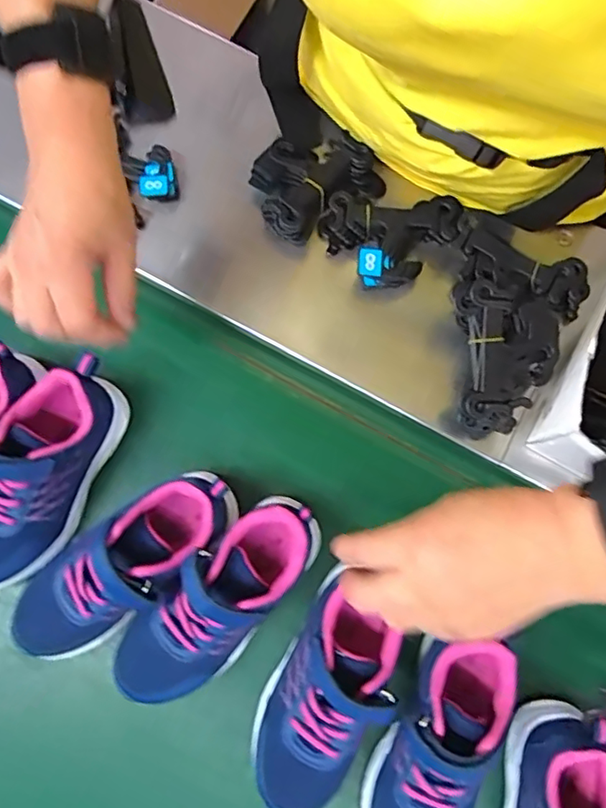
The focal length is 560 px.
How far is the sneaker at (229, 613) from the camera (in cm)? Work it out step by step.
Opposite edges: (306, 506), (130, 699)
Actual span parallel to the image plane ≈ 18.3 cm
Apparent span = √((306 - 130)² + (699 - 506)²) = 261 px
Distance from the camera = focal length × actual span / apparent span = 560 × 18.3 / 261 = 39.3 cm
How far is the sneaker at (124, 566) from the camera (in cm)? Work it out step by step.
Opposite edges: (17, 647), (227, 485)
Actual span parallel to the image plane ≈ 18.7 cm
Apparent span = √((227 - 17)² + (647 - 485)²) = 265 px
Distance from the camera = focal length × actual span / apparent span = 560 × 18.7 / 265 = 39.5 cm
